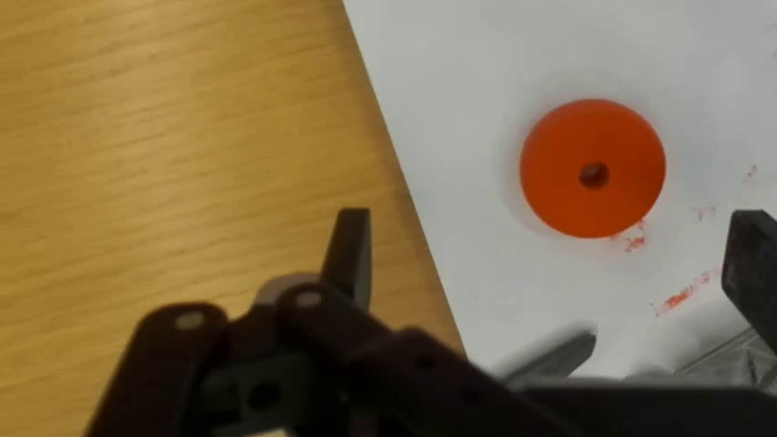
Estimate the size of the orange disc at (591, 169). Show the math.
Actual size ≈ 3.8 cm
Edge pixels: (520, 169), (665, 169)
Size in pixels = 665 − 520 = 145 px
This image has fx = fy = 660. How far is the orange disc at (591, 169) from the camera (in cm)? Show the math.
Depth = focal length × actual size ÷ size in pixels = 660 × 3.8 ÷ 145 = 17.3 cm
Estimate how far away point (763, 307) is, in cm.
14.2
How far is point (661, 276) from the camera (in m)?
0.20
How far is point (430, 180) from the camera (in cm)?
19.0
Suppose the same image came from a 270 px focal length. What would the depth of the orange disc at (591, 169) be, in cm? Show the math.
Depth = focal length × actual size ÷ size in pixels = 270 × 3.8 ÷ 145 = 7.1 cm
